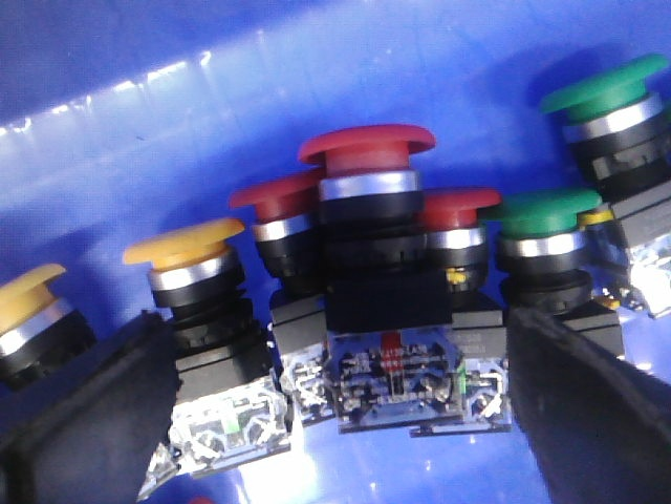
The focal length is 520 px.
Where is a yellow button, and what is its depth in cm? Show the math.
Pixel: (182, 247)
Edge pixels: (127, 263), (242, 230)
Size in pixels = √((242 − 127)² + (263 − 230)²) = 120 px
Actual size ≈ 3.4 cm
Depth = focal length × actual size ÷ size in pixels = 520 × 3.4 ÷ 120 = 14.7 cm
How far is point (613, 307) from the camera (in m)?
0.173
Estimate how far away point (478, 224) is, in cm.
15.8
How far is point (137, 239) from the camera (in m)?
0.178
